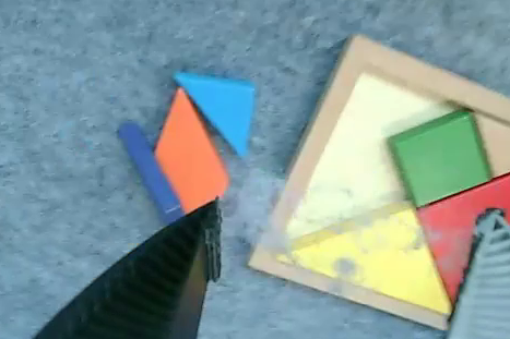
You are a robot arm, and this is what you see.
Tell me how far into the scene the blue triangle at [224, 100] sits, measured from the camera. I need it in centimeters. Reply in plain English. The camera sees the blue triangle at [224, 100] at a depth of 21.0 centimeters.
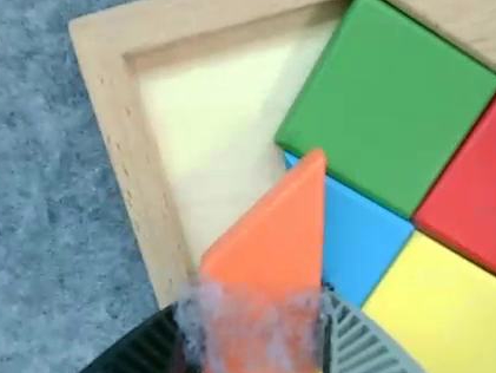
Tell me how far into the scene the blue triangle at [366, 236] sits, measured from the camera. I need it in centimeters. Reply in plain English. The camera sees the blue triangle at [366, 236] at a depth of 12.5 centimeters.
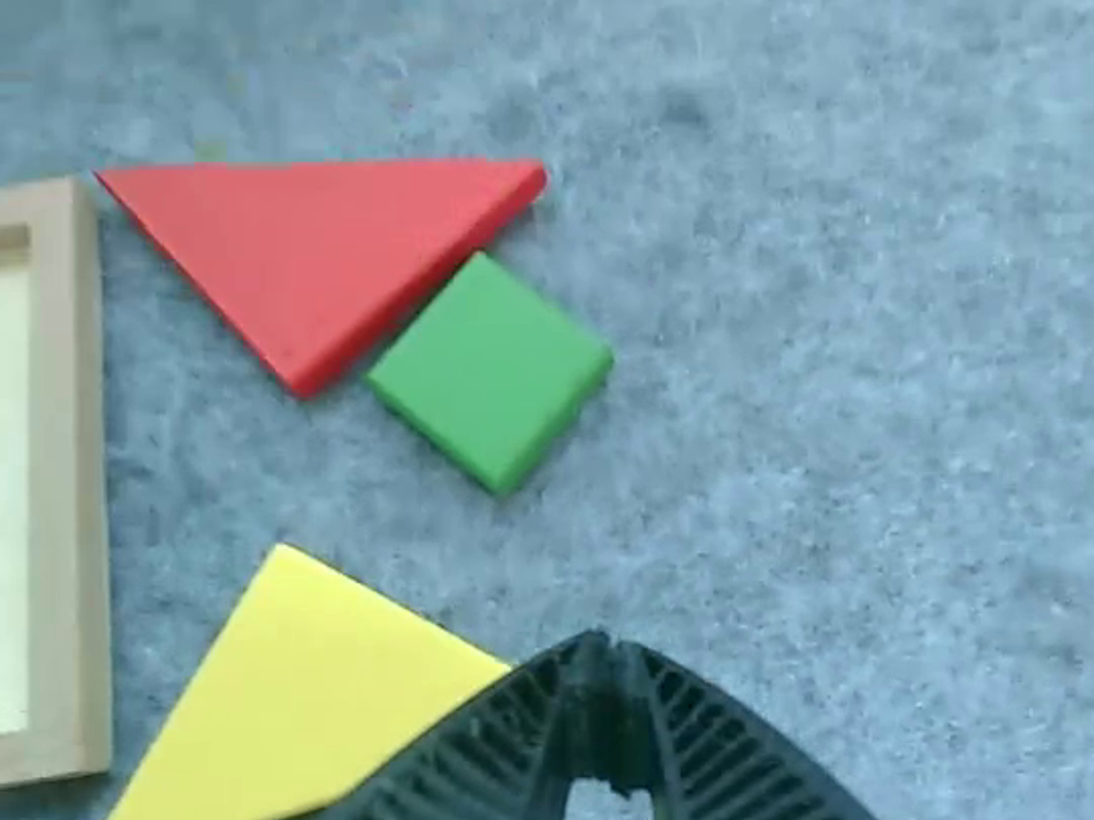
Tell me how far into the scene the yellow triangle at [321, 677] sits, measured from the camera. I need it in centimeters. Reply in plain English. The camera sees the yellow triangle at [321, 677] at a depth of 16.8 centimeters.
